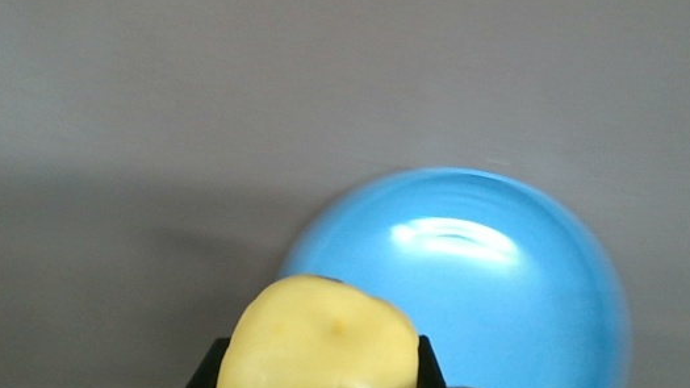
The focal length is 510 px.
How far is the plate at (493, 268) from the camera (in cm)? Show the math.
Real size ≈ 20.6 cm
Edges: (349, 193), (626, 373)
Size in pixels = sqrt((626 - 349)^2 + (373 - 193)^2) = 330 px
Distance = focal length * real size / size in pixels = 510 * 20.6 / 330 = 31.8 cm
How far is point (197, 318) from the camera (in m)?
0.311
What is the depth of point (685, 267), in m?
0.317
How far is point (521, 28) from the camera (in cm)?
32.1
